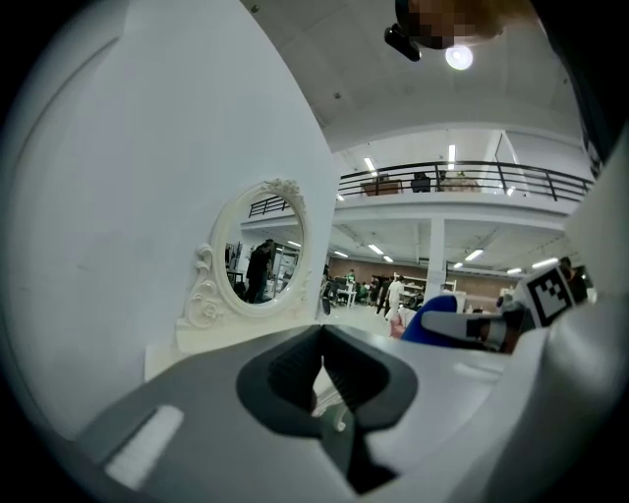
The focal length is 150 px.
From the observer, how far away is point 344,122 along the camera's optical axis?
357.9 centimetres

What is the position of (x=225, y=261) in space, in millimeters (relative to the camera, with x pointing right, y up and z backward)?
(-378, -39, -547)

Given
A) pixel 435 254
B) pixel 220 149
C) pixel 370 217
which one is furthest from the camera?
pixel 370 217

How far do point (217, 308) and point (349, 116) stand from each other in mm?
5169

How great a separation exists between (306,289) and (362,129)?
4638 mm

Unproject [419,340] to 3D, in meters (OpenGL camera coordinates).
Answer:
(0.138, -0.121, -0.164)

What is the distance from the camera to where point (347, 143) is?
379.1 cm

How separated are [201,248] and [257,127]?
2.149 ft

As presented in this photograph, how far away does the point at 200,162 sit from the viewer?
44.5 centimetres

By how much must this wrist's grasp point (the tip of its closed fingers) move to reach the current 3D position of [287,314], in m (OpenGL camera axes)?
(-0.191, -0.316, -0.716)

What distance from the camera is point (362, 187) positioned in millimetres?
3478

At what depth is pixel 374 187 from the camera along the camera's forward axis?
3.239m

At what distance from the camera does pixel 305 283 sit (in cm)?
92.4

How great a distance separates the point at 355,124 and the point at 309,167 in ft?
13.610

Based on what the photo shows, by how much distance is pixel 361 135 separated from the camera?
11.413 feet

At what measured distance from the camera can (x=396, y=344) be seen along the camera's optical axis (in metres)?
0.069

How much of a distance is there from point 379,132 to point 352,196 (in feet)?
6.684

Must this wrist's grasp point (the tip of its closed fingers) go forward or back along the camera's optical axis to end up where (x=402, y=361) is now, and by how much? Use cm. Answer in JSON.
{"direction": "back", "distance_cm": 5.6}

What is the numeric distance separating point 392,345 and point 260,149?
34.51 inches

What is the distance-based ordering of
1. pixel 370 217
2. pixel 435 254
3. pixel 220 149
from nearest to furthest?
pixel 220 149
pixel 435 254
pixel 370 217

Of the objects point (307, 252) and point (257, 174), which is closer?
point (257, 174)

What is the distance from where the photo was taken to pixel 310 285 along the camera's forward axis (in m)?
0.995

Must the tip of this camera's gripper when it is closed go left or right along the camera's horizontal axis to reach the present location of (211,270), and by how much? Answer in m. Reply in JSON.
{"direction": "left", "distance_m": 0.421}

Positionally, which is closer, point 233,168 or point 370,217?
point 233,168

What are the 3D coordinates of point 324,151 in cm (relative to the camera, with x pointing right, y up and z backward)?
(4.9, 81.1, -106.6)

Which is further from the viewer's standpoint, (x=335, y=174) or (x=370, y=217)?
(x=370, y=217)

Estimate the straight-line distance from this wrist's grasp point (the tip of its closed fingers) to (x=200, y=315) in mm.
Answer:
610
